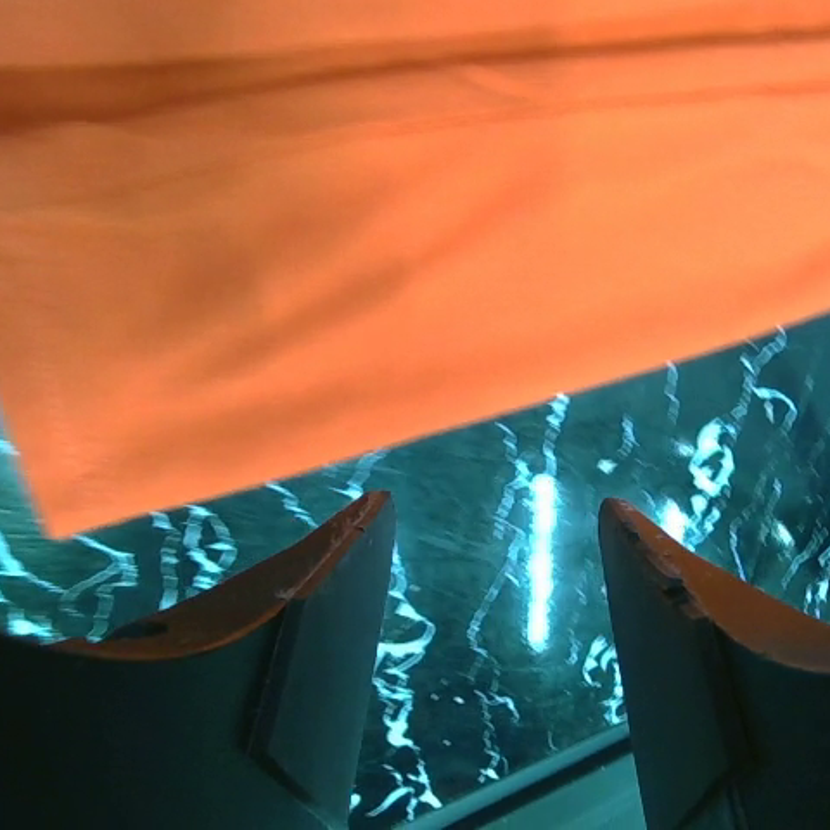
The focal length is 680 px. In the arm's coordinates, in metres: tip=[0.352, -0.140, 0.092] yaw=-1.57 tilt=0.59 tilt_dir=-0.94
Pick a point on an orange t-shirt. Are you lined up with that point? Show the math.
Orange t-shirt: at (467, 225)
Where the gripper would land: (384, 375)
Error right in the picture ≈ 0.028 m
Error up in the picture ≈ 0.043 m
Picture right, in the arm's axes = (cos(yaw), sin(yaw)) = (cos(-1.57), sin(-1.57)) = (0.001, -1.000)
Picture up, in the arm's axes = (-sin(yaw), cos(yaw)) = (1.000, 0.001)
Move = error right × picture right + error up × picture up = 0.028 × (0.001, -1.000) + 0.043 × (1.000, 0.001) = (0.043, -0.028) m
Goal = tip + move = (0.352, -0.140) + (0.043, -0.028) = (0.395, -0.168) m
Length of the move = √(0.043² + (-0.028)²) = 0.051 m
Lined up (within 0.02 m)? 0.051 ≥ 0.02, so no
